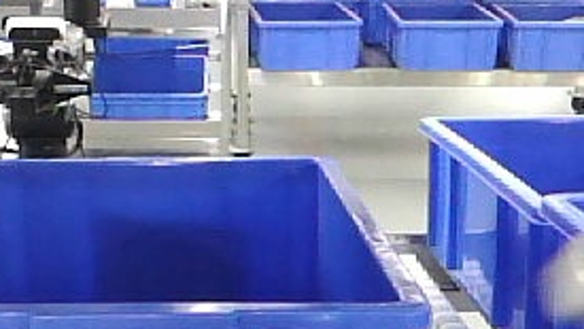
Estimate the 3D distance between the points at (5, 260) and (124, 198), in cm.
13.4
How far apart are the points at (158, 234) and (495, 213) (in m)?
0.34
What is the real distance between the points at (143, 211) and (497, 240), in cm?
35.1
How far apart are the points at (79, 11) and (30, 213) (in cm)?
108.3
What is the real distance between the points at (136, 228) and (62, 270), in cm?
8.8
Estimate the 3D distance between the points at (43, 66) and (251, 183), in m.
0.42
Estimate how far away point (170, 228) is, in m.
1.06
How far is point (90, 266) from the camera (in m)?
1.07
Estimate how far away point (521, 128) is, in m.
1.29
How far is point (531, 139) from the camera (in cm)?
129.2
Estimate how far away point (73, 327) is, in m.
0.60
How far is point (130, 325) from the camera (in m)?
0.60
